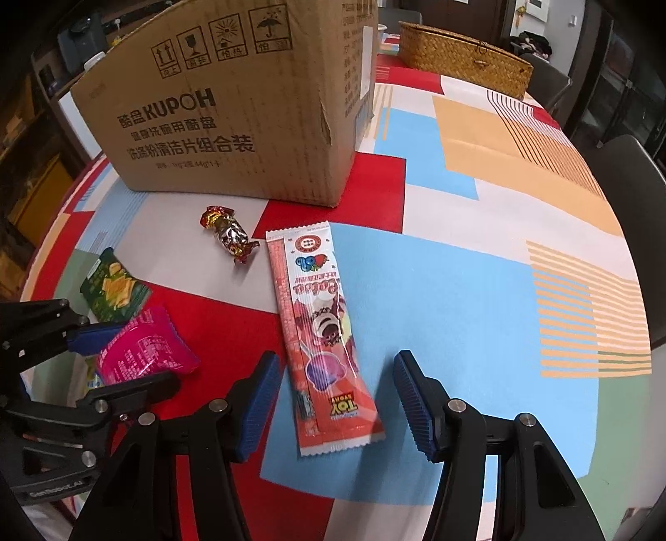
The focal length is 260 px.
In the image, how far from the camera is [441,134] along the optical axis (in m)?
0.22

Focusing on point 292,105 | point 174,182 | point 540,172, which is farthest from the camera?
point 540,172

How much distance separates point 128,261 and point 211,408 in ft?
0.56

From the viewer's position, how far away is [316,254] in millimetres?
141

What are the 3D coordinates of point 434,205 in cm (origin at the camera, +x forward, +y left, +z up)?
(17.0, -7.1, 5.9)

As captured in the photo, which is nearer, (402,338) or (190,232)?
(402,338)

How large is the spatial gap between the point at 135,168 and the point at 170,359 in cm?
18.2

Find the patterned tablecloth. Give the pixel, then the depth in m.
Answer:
(500,233), 0.159 m

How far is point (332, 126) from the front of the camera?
0.11m

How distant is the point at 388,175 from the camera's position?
0.605ft

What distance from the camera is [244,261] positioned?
137 mm

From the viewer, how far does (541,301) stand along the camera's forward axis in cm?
13.5

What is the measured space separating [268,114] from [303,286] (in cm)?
9.2

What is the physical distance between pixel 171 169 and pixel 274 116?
0.11m

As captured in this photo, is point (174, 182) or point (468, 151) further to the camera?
point (468, 151)

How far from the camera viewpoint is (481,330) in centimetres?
12.9

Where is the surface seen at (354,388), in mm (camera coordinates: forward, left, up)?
(110, -8, -46)

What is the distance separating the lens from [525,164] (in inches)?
7.90

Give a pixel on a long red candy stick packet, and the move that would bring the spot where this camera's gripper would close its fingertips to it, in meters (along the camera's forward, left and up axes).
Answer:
(323, 333), offset (-0.009, 0.008, 0.014)

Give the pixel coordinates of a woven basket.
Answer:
(462,58)
